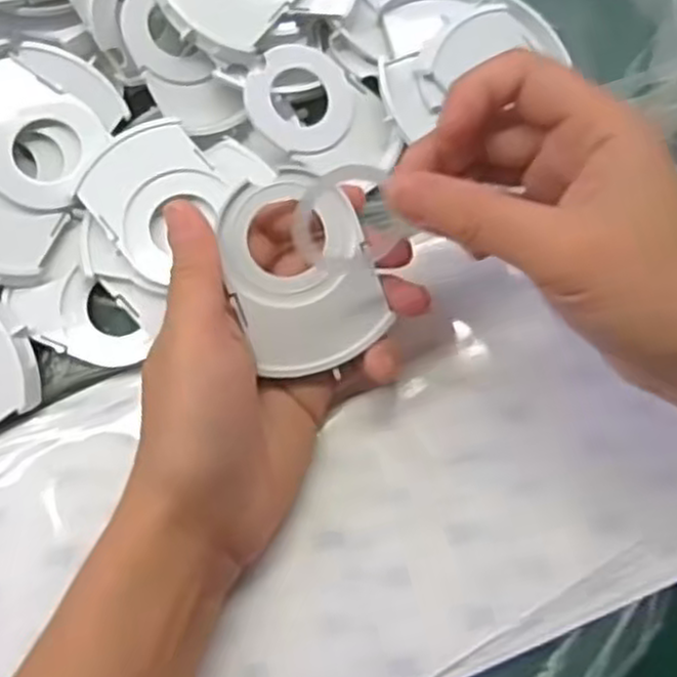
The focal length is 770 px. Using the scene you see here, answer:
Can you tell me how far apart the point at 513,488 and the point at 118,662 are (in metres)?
0.15

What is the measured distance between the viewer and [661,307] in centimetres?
24.0

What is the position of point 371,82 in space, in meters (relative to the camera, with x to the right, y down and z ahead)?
(0.016, -0.125, 0.362)

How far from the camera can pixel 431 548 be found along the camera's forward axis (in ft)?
1.03

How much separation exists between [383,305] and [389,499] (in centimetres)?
7.3

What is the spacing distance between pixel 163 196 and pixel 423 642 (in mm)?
195

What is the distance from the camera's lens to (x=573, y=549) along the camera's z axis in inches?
12.36

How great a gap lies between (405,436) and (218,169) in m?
0.14

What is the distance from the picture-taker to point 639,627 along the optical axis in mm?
310

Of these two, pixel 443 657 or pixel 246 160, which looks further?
pixel 246 160

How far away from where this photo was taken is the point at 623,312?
9.58 inches

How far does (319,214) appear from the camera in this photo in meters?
0.29

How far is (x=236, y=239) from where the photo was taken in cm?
28.3

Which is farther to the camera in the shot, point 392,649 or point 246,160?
point 246,160

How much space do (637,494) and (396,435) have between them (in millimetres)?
90

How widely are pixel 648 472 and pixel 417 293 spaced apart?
0.355ft

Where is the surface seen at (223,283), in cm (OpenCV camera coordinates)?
(-4.2, -2.2, 28.3)

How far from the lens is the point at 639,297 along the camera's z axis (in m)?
0.24

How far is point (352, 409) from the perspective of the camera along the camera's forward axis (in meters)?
0.32

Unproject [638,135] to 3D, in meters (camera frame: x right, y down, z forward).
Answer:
(0.094, -0.065, 0.244)
